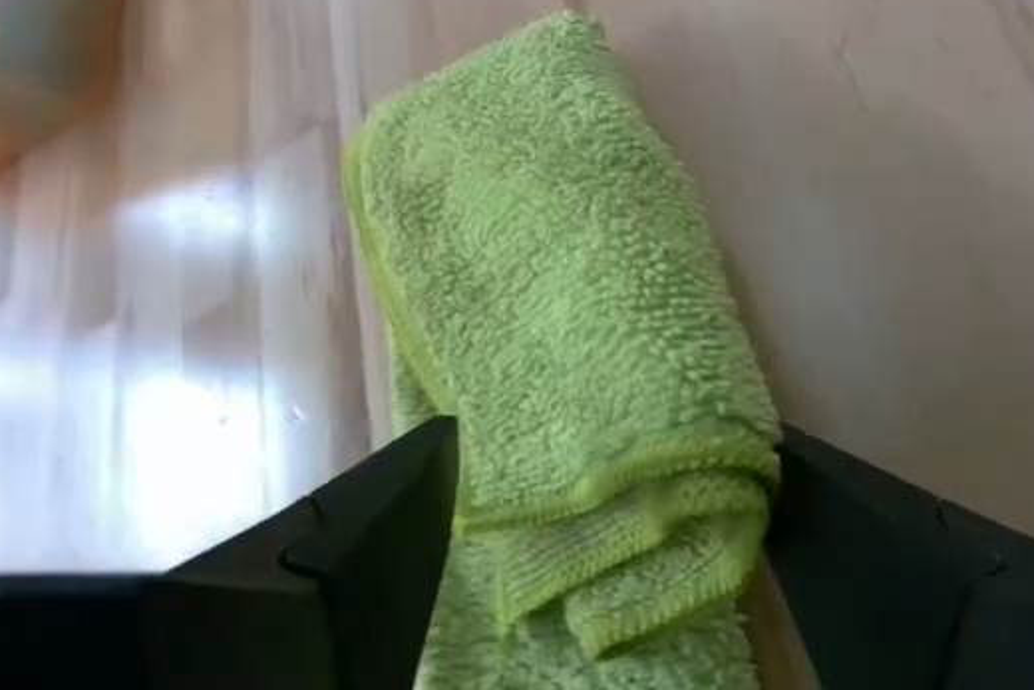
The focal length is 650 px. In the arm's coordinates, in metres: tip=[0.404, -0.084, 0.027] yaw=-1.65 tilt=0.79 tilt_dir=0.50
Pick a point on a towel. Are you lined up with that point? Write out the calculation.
Towel: at (571, 343)
Where the gripper would land, going straight down: (614, 450)
Offset right in the picture ~ -0.003 m
Offset up in the picture ~ 0.017 m
Picture right, in the arm's axes = (cos(yaw), sin(yaw)) = (cos(-1.65), sin(-1.65)) = (-0.079, -0.997)
Picture up, in the arm's axes = (-sin(yaw), cos(yaw)) = (0.997, -0.079)
Move = offset right * picture right + offset up * picture up = -0.003 * (-0.079, -0.997) + 0.017 * (0.997, -0.079) = (0.017, 0.002) m
Target = tip + move = (0.404, -0.084) + (0.017, 0.002) = (0.421, -0.082) m
Distance to move = sqrt(0.017**2 + 0.002**2) = 0.017 m
Lined up (within 0.02 m)? 0.017 < 0.02, so yes
